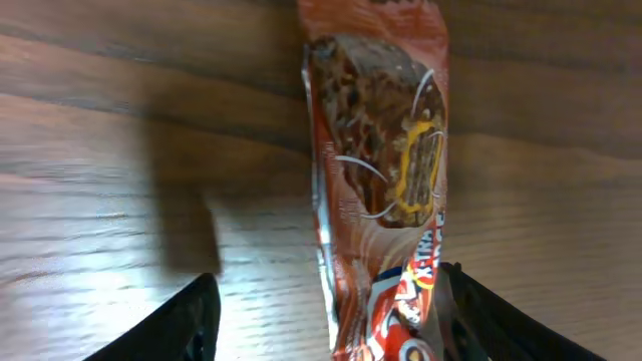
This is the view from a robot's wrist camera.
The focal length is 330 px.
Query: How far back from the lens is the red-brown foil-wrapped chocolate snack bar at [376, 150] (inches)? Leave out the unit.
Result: 3.3
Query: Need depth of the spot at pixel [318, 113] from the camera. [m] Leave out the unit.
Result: 0.084
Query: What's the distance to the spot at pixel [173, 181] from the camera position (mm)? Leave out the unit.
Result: 96
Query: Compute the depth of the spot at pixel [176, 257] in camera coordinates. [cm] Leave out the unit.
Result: 10.2
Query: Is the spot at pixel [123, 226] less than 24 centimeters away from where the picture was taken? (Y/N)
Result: Y
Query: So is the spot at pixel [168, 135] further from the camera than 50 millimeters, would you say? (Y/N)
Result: Y
